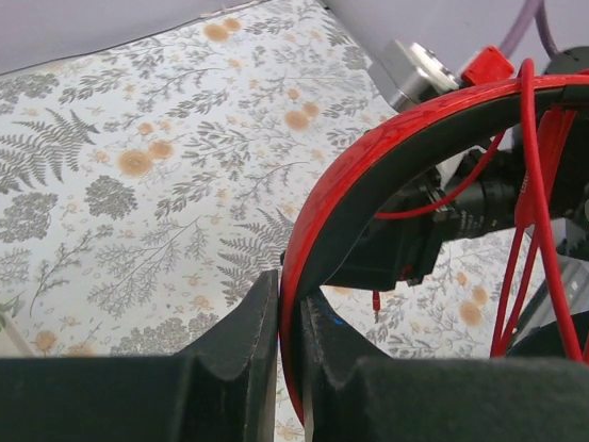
Which is more close to camera, the point at (x=304, y=76) or the point at (x=572, y=255)?
[1] the point at (x=304, y=76) [2] the point at (x=572, y=255)
-> 2
Which is more close to camera, the point at (x=273, y=206) or the point at (x=229, y=326)?
[1] the point at (x=273, y=206) [2] the point at (x=229, y=326)
-> 2
Which is more close to camera, the point at (x=86, y=46) or the point at (x=571, y=56)?
[1] the point at (x=571, y=56) [2] the point at (x=86, y=46)
-> 1
How far does the point at (x=86, y=46) sit from the point at (x=571, y=56)?
[1] 59.9 cm [2] 122.3 cm
-> 1
Along the viewing direction, how far away is the point at (x=119, y=55)?
[1] 122.9 cm [2] 247.3 cm [3] 497.4 cm [4] 61.1 cm
-> 4
The point at (x=273, y=206) is how far from the point at (x=304, y=76)?
[1] 40.2 cm [2] 18.3 cm [3] 12.3 cm [4] 27.1 cm
-> 4
